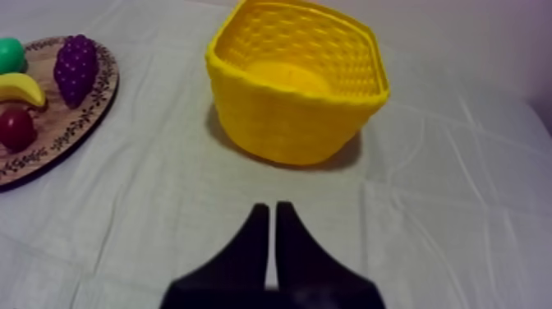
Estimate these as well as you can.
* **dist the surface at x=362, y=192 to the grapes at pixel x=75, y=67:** 0.372 m.
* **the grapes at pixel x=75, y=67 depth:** 0.317 m.
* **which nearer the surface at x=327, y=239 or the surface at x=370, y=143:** The surface at x=327, y=239.
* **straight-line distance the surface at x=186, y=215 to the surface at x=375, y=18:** 0.527 m.
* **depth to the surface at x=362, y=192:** 0.342 m.
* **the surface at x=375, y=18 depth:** 0.584 m.
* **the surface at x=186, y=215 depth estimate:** 0.279 m.
